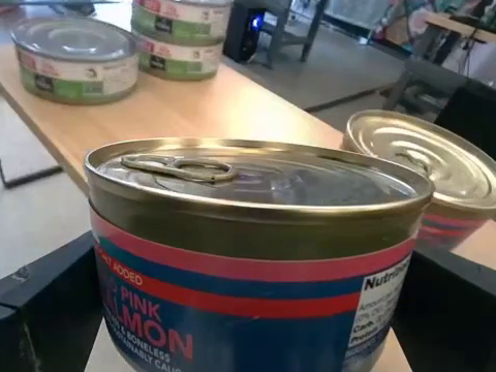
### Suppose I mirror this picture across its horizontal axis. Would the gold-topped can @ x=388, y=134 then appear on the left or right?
right

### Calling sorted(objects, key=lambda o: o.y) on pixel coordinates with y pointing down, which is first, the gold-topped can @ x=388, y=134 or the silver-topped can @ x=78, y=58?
the silver-topped can

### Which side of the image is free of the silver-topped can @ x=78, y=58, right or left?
right

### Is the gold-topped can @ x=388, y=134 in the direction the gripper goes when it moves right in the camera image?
yes

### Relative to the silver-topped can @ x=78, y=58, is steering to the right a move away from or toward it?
away from

